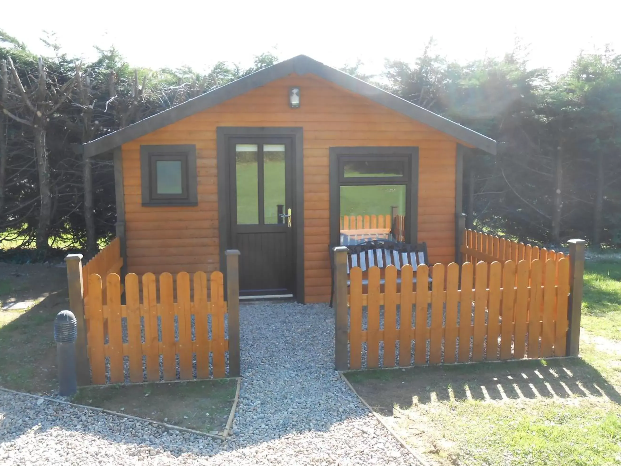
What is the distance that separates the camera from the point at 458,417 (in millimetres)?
4080

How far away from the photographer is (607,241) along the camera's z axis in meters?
13.9

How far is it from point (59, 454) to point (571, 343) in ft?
15.9

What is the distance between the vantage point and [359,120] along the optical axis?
7760 mm

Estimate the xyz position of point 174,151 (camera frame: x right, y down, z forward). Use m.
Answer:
(-1.95, -1.16, 7.42)

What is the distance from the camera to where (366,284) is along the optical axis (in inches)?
301

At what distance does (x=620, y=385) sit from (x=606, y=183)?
418 inches

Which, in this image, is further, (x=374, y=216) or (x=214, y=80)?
(x=214, y=80)

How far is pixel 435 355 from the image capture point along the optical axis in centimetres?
525

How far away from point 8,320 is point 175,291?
2.52 meters

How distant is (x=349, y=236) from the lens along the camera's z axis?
8436 millimetres

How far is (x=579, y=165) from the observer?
45.6ft

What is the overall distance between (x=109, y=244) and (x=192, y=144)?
183 cm

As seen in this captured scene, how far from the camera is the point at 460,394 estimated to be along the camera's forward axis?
179 inches

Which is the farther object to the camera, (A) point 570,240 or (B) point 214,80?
(B) point 214,80

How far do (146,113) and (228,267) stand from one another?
25.8ft

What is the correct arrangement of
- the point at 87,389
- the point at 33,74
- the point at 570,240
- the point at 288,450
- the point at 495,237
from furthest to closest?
the point at 33,74 > the point at 495,237 > the point at 570,240 > the point at 87,389 > the point at 288,450

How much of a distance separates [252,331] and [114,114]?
6885mm

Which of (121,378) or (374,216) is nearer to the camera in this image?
(121,378)

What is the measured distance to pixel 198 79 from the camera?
42.6ft

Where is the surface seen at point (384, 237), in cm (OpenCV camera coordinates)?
(124, 8, 879)

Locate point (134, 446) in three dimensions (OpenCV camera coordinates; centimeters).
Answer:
(-121, 147, 359)

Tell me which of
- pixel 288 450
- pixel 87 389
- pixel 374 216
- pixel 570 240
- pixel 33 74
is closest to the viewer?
pixel 288 450
